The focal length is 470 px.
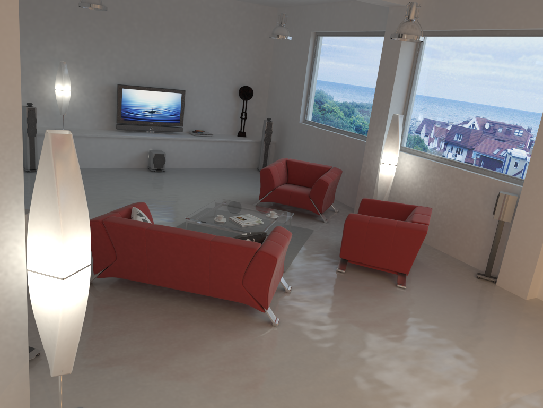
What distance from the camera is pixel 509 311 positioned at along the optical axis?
200 inches

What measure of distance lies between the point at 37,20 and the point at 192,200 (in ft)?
14.2

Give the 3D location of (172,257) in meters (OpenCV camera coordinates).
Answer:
(-0.88, 0.47, 4.18)

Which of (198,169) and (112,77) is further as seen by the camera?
(198,169)

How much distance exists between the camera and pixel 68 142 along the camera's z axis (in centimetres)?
231

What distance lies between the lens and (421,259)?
20.7ft

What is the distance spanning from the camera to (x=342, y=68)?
28.6ft

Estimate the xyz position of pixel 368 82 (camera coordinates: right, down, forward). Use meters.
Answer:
(1.68, -2.10, 8.12)

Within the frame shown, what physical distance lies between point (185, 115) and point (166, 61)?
1164mm

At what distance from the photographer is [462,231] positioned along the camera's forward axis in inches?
252

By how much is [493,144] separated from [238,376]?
179 inches

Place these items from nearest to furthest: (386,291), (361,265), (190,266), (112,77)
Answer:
(190,266) → (386,291) → (361,265) → (112,77)

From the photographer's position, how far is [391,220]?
539 centimetres

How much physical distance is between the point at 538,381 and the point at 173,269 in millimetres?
3227

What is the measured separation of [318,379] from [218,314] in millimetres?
1170

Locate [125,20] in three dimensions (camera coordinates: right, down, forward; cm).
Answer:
(-281, -352, 904)

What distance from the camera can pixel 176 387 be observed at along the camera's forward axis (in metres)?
3.29

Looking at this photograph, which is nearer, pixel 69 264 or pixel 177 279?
pixel 69 264

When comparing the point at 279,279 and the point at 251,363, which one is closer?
the point at 251,363

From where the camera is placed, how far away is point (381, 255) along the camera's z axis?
5.45 metres

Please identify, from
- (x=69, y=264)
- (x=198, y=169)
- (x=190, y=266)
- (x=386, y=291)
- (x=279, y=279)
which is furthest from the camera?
(x=198, y=169)

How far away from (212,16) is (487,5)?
225 inches

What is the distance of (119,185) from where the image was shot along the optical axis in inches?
316
